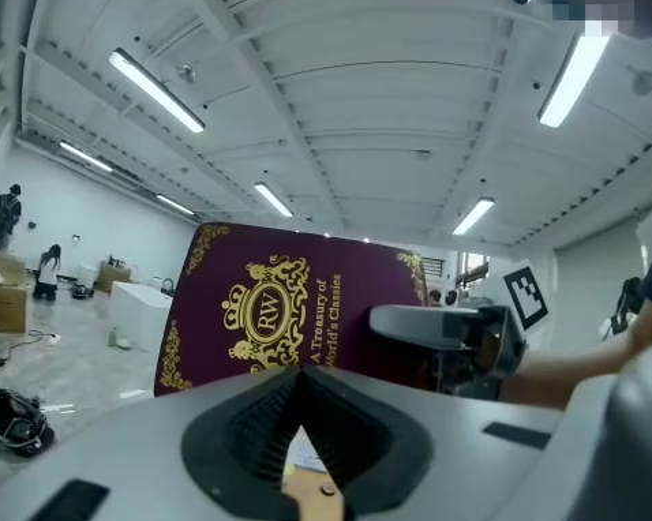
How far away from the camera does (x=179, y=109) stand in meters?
1.394

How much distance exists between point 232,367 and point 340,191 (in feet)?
11.302

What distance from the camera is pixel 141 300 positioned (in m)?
1.828

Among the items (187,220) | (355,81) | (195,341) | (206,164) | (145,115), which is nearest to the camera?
(195,341)

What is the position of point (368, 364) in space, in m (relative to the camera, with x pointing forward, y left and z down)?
(0.141, -0.033, 0.077)

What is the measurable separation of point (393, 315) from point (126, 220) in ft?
18.849

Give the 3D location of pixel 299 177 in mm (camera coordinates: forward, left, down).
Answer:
(3120, 405, -1319)

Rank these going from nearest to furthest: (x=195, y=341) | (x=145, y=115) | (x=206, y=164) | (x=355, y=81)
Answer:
(x=195, y=341), (x=355, y=81), (x=145, y=115), (x=206, y=164)

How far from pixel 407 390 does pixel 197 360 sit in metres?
0.130

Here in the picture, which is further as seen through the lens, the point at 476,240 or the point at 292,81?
the point at 476,240

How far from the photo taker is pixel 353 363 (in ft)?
0.455

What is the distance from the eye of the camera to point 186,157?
255.4 centimetres

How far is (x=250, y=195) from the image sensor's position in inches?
160.96

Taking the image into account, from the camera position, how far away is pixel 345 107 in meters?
1.689

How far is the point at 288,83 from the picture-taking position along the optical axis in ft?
4.861

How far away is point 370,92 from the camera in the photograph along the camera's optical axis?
4.855ft

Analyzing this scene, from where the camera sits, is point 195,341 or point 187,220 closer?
point 195,341

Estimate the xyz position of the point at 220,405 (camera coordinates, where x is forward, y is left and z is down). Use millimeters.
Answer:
(59, 38, 54)

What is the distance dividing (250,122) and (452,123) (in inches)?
82.60

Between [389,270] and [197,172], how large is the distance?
4272mm

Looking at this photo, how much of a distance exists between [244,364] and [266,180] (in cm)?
367.8

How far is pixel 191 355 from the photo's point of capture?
0.379 feet

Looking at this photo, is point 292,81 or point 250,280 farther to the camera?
point 292,81
